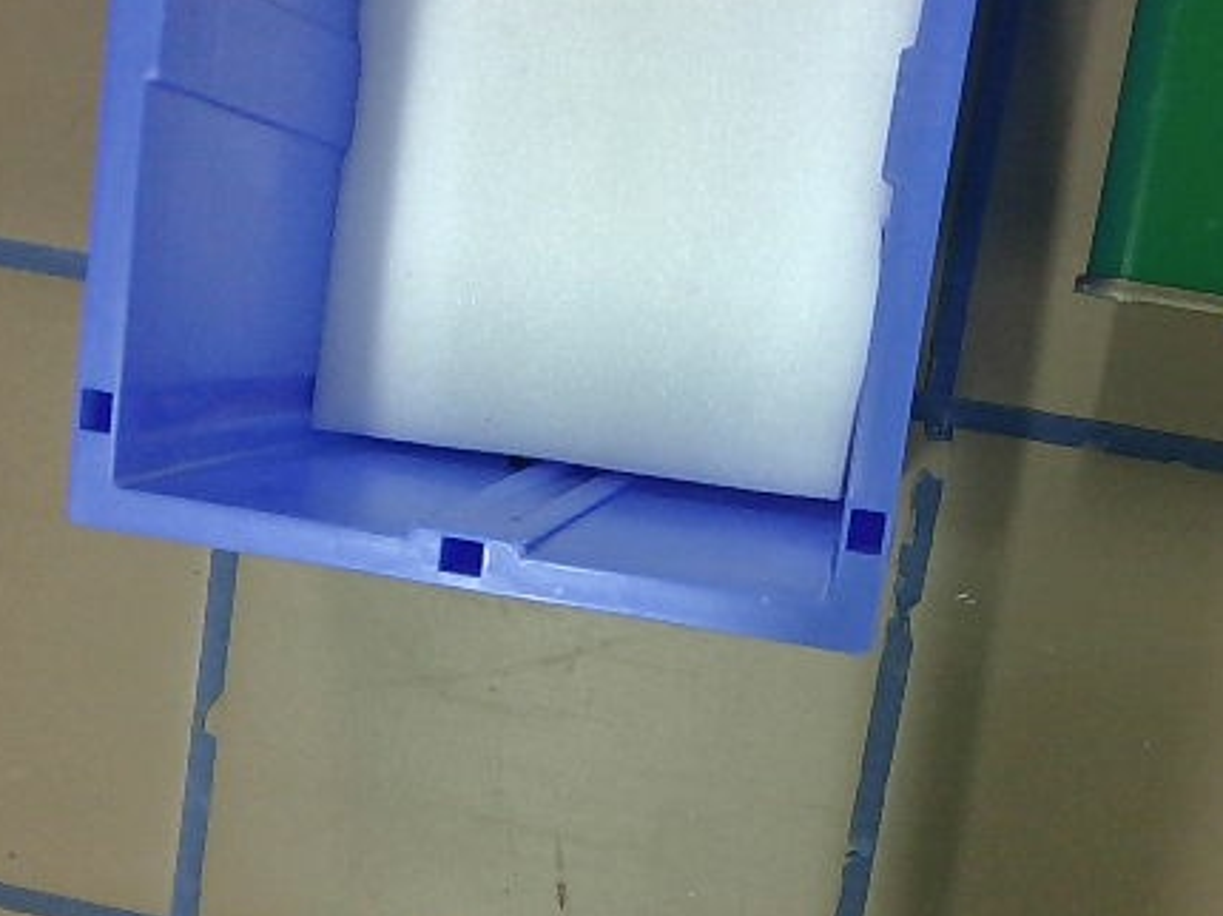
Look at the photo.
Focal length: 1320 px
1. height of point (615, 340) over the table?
1.3 in
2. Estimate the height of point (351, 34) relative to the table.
1.5 in
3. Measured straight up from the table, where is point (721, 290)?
1.3 in
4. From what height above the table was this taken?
17.4 in
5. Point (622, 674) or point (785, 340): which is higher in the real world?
Point (785, 340)
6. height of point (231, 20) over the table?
4.1 in
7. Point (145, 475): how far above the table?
4.9 in
